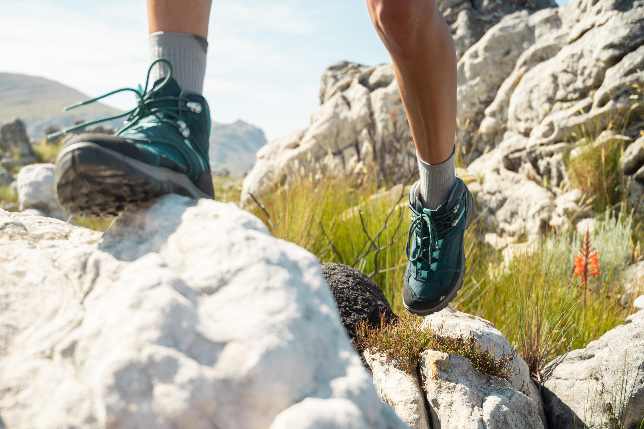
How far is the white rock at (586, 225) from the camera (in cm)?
379.9
